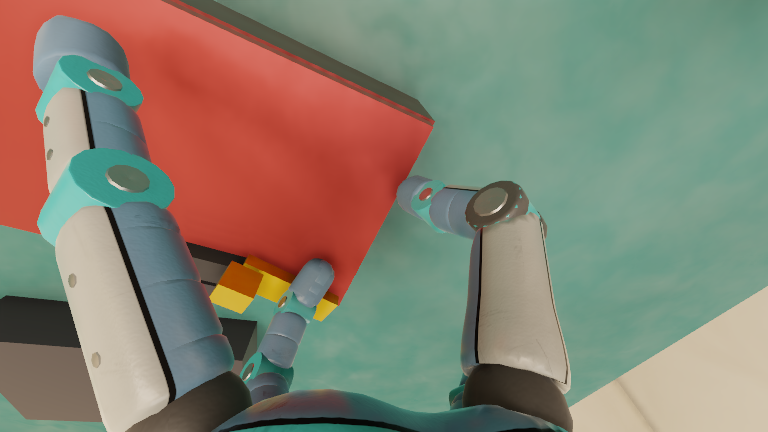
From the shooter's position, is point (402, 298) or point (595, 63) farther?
point (402, 298)

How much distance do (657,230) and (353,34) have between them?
0.25m

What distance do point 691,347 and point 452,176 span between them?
182.2 cm

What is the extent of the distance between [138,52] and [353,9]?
0.281 ft

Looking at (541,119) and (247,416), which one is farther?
(541,119)

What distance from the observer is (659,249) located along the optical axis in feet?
0.72

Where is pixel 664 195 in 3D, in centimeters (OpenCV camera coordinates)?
(19.4, -1.4, 19.2)

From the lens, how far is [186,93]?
0.307 feet

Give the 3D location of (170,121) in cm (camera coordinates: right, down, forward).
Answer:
(-7.6, -3.3, 9.8)

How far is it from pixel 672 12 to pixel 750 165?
0.428 ft

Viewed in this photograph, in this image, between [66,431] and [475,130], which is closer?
[475,130]

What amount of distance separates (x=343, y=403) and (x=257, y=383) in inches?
3.23

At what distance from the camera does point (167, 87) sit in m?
0.09

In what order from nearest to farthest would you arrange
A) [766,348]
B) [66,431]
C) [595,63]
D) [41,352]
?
1. [595,63]
2. [41,352]
3. [66,431]
4. [766,348]

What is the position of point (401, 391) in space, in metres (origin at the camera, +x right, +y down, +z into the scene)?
(0.020, 0.204, 0.323)

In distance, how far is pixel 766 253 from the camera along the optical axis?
0.752 ft

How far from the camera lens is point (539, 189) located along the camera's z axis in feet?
0.60

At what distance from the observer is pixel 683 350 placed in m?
1.27

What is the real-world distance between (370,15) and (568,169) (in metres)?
0.15

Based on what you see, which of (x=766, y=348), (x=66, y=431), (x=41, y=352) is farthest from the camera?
(x=766, y=348)

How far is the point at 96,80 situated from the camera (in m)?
0.06

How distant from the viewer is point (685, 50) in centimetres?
14.3

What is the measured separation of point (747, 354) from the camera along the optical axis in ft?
3.60
